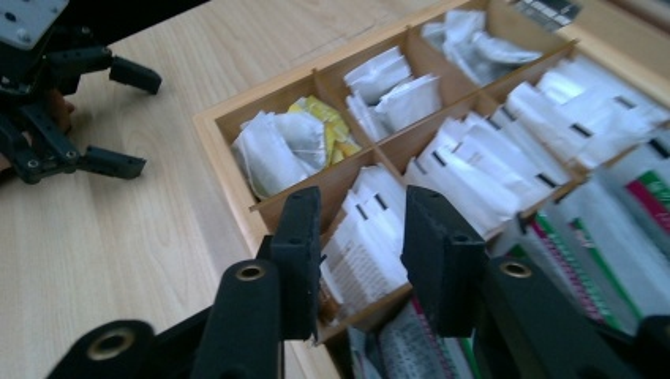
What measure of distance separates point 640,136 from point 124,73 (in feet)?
1.231

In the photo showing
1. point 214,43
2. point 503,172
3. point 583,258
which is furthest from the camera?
point 214,43

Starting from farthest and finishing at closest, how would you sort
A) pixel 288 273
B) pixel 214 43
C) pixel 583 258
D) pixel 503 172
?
pixel 214 43, pixel 503 172, pixel 583 258, pixel 288 273

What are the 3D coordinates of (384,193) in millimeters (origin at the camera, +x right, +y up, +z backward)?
(26, -2, -178)

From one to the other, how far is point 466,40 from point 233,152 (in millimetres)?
168

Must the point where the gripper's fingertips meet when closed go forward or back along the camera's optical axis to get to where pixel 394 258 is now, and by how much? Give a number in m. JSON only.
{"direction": "forward", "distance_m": 0.052}

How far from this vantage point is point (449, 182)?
0.547 ft

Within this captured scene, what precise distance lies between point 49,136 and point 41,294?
0.111 metres

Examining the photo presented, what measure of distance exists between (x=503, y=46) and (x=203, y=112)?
0.624ft

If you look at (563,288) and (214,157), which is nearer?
(563,288)

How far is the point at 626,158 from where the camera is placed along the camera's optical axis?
0.508 ft

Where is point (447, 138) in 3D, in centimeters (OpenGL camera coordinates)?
(6.4, 2.9, -19.2)

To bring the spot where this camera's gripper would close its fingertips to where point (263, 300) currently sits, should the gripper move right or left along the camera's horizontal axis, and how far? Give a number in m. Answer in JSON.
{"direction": "left", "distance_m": 0.021}

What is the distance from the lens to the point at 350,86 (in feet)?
0.736

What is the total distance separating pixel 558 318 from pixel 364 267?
11.9cm

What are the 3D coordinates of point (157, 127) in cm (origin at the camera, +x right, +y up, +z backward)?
(-16.1, 5.6, -31.1)

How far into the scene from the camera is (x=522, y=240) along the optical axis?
144 millimetres

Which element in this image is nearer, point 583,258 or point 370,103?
point 583,258

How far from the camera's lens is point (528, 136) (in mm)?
179

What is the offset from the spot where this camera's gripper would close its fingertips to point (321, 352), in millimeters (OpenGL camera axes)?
(-14, -58, -22)

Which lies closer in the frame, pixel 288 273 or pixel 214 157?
pixel 288 273

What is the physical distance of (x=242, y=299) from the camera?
6.0 cm

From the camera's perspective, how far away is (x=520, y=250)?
142 mm

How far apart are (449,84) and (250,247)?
0.152m

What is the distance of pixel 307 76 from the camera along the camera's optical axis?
21.4 cm

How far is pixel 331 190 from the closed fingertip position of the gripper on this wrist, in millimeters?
76

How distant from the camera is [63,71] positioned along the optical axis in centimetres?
26.6
